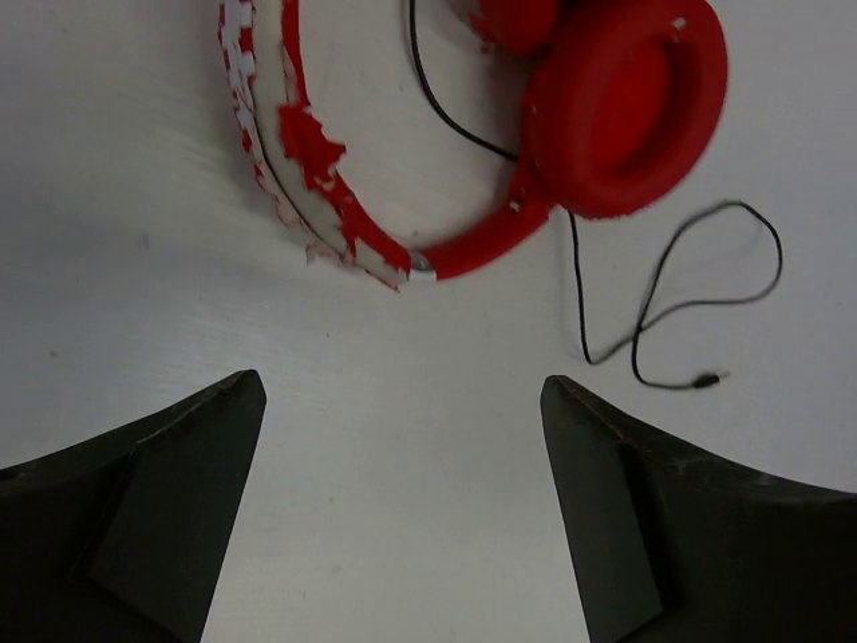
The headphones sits 15 centimeters from the gripper's fingertips.
